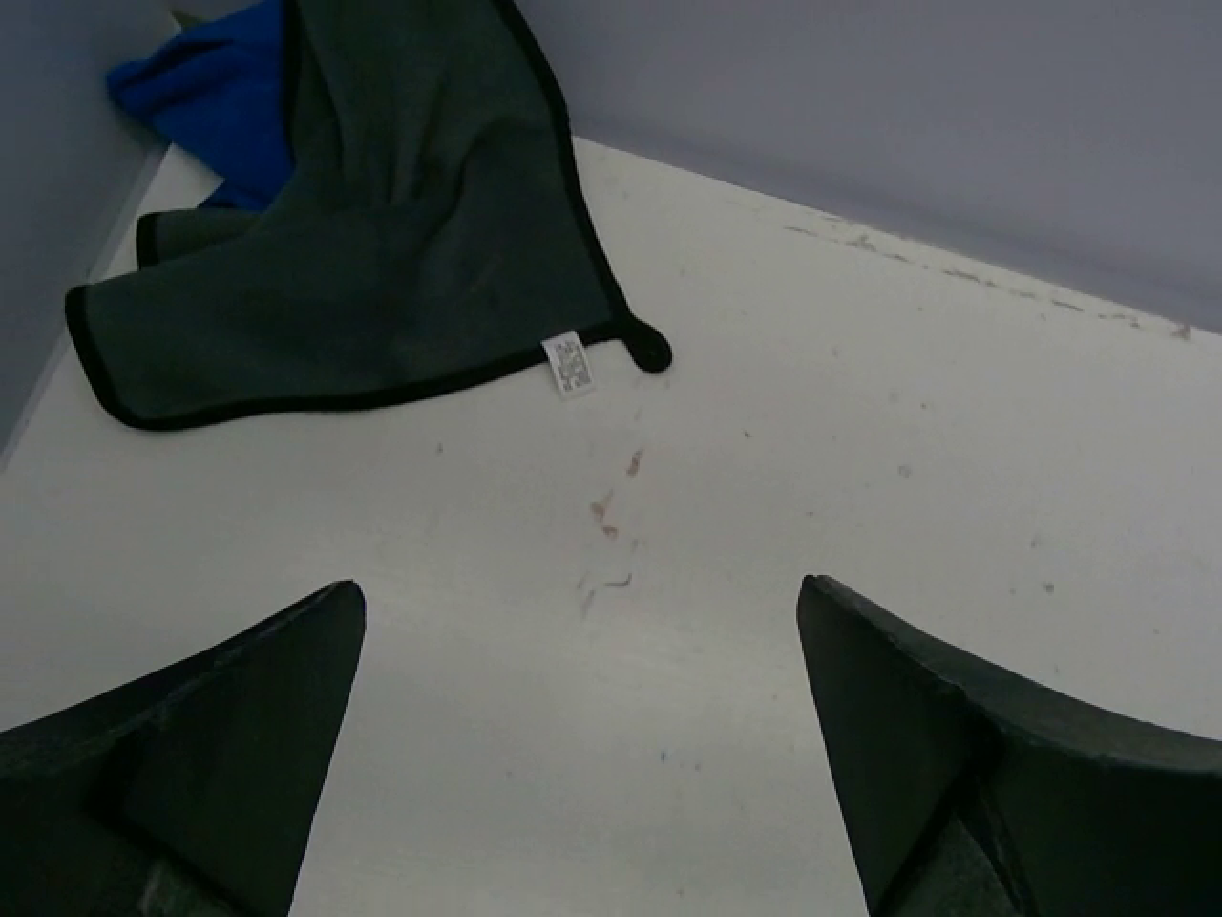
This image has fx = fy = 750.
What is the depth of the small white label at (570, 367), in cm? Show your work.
Actual size ≈ 3.4 cm
Opposite edges: (560, 337), (580, 392)
Apparent size = √((580 − 560)² + (392 − 337)²) = 59 px
Distance = focal length × actual size / apparent size = 750 × 3.4 / 59 = 43.2 cm
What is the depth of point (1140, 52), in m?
0.34
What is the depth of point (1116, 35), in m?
0.33
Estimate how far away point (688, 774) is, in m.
0.38
